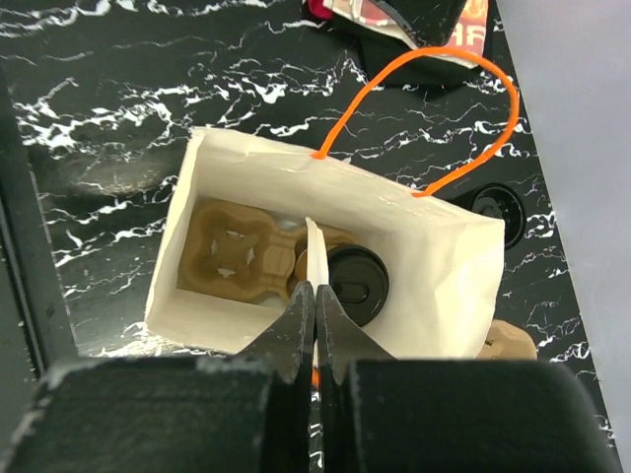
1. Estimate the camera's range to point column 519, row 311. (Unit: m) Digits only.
0.594
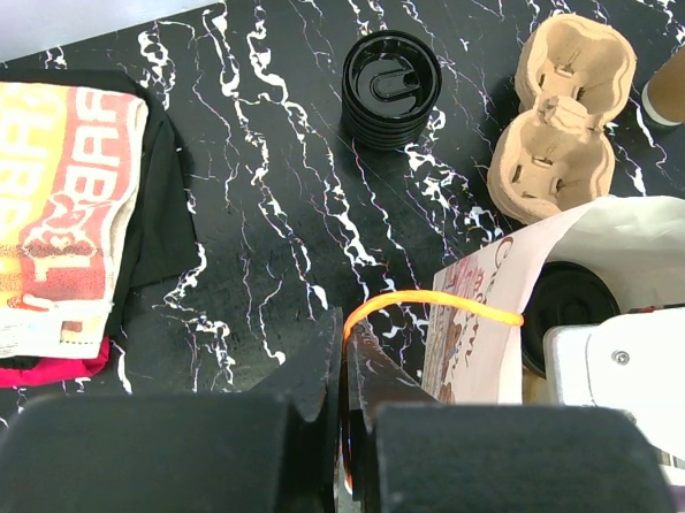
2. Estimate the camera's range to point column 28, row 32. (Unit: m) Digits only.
0.447
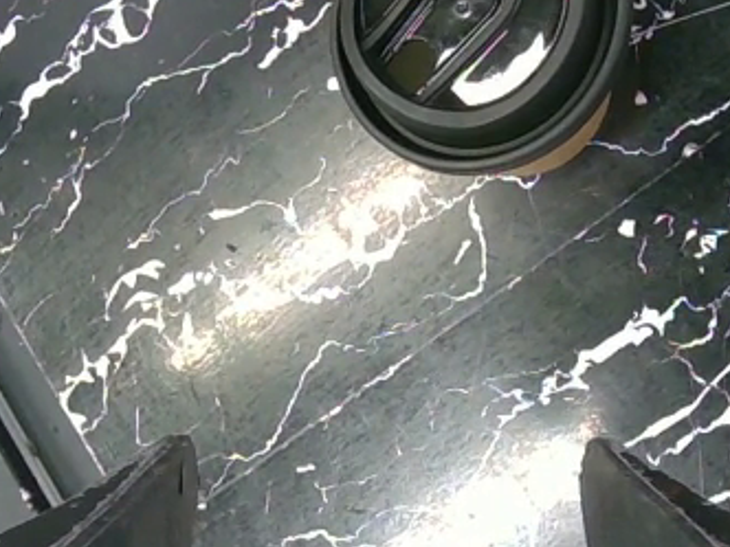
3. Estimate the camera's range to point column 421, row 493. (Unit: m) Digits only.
0.350
